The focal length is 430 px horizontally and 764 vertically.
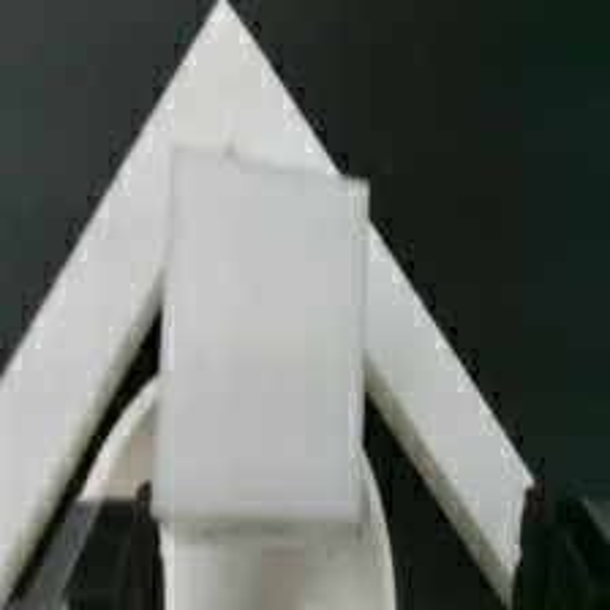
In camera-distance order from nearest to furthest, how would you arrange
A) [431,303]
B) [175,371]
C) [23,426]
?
[175,371] < [23,426] < [431,303]

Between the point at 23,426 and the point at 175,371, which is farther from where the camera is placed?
the point at 23,426

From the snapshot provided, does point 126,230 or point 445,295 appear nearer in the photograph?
point 126,230

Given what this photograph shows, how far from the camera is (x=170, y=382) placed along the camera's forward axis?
78mm

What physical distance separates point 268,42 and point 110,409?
0.317 ft

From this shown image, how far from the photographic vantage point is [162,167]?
0.133 metres

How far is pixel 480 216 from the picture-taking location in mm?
186

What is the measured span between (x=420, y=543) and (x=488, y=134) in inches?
4.03

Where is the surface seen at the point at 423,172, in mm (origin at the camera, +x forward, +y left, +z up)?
(182, -48, 30)

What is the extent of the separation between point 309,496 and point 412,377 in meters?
0.075

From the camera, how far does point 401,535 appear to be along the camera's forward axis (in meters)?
0.172

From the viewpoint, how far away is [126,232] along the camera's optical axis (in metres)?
0.130

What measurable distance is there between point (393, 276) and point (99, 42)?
0.385ft

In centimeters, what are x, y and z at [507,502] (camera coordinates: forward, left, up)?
(15.0, -6.9, -4.0)

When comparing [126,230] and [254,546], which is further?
[254,546]

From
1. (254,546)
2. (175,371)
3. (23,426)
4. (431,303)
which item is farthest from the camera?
(431,303)

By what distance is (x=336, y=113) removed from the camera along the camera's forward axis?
17.6cm

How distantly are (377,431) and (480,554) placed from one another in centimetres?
4.6

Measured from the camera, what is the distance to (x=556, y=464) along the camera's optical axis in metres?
0.187

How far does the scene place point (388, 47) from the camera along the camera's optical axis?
0.181m

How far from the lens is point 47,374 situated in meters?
0.124

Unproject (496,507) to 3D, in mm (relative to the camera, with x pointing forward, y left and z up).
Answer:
(150, -65, -40)

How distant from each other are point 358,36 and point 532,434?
12.1cm
